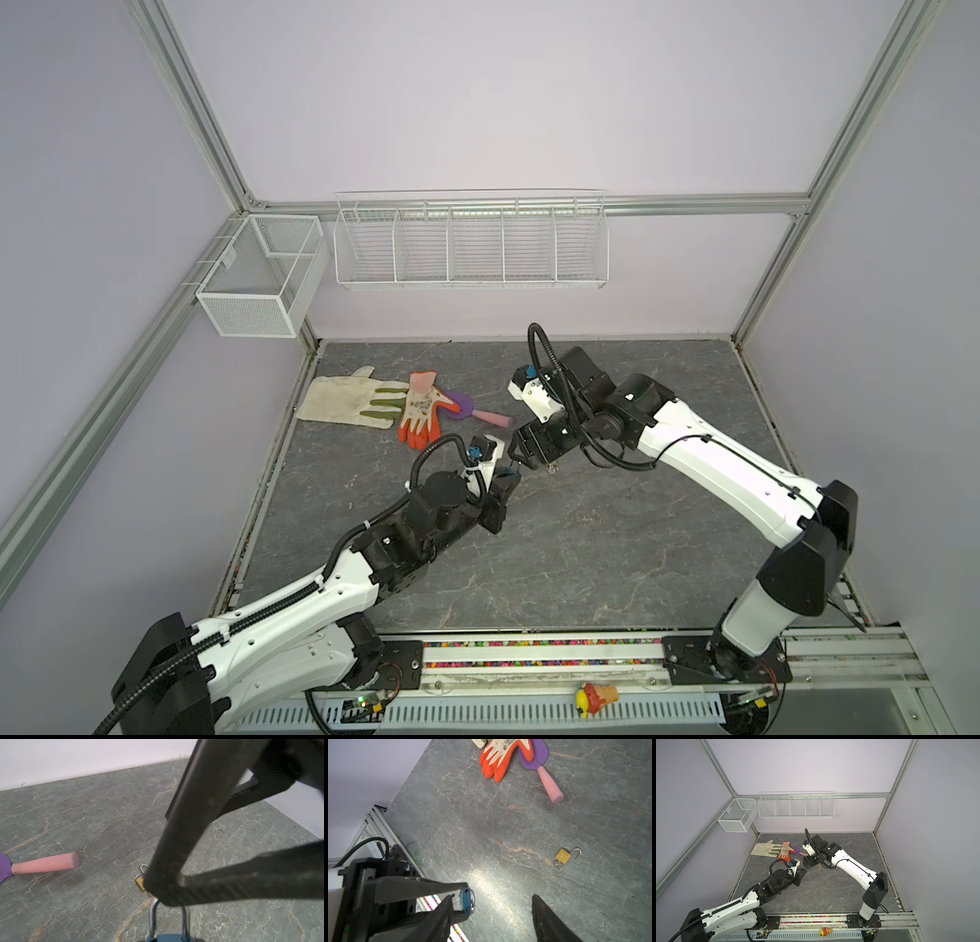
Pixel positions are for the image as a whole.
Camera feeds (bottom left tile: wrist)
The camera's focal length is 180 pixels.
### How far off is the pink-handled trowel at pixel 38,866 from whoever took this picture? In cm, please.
30.4 cm

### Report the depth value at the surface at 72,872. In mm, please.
331 mm

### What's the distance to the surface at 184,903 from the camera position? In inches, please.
2.5 in

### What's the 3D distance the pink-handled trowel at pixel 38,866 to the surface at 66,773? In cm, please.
32.0 cm

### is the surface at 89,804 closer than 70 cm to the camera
Yes

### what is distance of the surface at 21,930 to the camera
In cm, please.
25.8 cm

